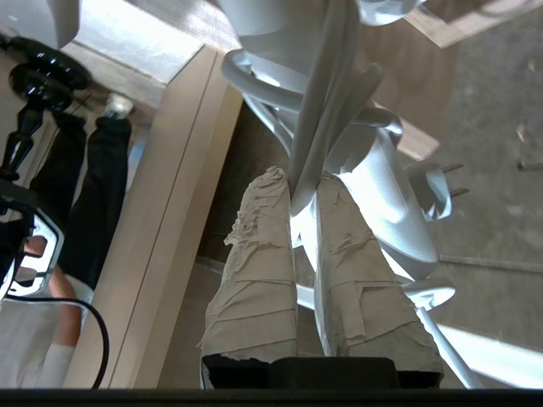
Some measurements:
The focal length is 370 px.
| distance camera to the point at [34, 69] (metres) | 1.390 |
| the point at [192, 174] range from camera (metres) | 0.742 |
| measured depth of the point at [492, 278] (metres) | 0.300 |
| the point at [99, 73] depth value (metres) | 1.506 |
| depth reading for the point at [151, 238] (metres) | 0.846 |
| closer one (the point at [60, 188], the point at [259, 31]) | point at [259, 31] |
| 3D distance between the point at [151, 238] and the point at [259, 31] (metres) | 0.777 |
